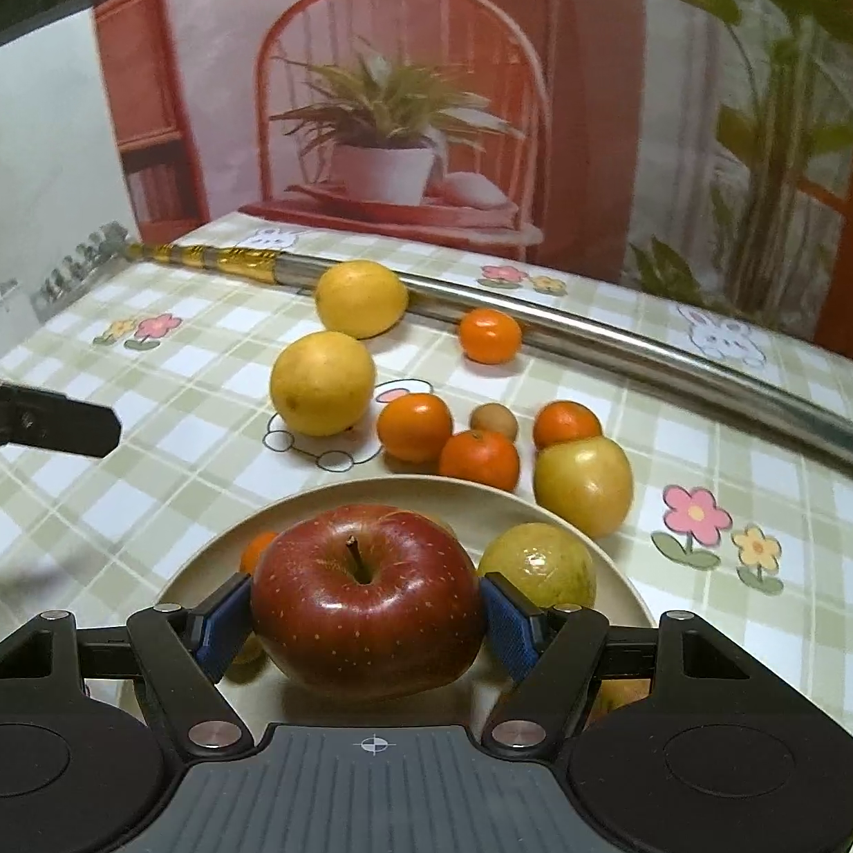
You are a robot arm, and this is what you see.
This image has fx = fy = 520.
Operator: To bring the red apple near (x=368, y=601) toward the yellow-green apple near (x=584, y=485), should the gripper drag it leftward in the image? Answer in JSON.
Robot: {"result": "no"}
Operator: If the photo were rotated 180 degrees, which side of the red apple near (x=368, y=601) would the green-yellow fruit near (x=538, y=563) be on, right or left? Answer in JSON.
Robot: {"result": "left"}
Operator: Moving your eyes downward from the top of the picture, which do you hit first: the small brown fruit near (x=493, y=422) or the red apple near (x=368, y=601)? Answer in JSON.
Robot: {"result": "the small brown fruit"}
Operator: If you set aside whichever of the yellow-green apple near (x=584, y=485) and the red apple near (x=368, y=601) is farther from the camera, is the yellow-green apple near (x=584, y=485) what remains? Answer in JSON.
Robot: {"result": "no"}
